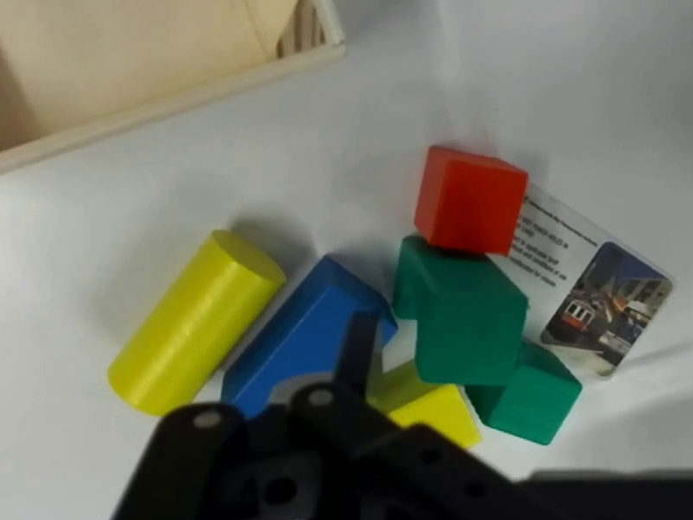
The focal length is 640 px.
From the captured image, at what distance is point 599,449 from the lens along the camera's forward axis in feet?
0.908

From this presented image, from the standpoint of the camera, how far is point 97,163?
221 mm

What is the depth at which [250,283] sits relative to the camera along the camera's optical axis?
8.19 inches

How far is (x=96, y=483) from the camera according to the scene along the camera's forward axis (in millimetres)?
257

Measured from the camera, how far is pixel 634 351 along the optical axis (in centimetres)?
26.2

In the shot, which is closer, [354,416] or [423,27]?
[354,416]

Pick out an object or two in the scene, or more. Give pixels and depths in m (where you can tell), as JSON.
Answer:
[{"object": "blue block", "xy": [300, 334], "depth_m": 0.211}, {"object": "yellow cylinder", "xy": [196, 322], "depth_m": 0.209}, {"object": "printed card", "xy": [609, 309], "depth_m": 0.254}, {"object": "green block", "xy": [471, 325], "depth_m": 0.185}, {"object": "red cube", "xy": [473, 203], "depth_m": 0.206}, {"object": "yellow block", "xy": [437, 413]}]

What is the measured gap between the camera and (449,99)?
222 mm

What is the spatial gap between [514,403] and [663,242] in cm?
9.2

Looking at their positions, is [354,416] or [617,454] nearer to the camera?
[354,416]

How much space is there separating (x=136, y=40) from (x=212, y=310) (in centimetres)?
8.7

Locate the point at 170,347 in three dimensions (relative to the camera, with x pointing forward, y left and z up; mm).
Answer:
(211, 54, -27)

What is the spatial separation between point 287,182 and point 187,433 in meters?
0.132

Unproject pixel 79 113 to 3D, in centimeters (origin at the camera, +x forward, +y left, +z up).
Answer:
(21.2, 8.2, 4.6)

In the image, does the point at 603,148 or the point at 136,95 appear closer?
the point at 136,95

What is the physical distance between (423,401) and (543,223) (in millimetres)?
82

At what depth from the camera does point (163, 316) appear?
8.35 inches

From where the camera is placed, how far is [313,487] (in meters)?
0.119
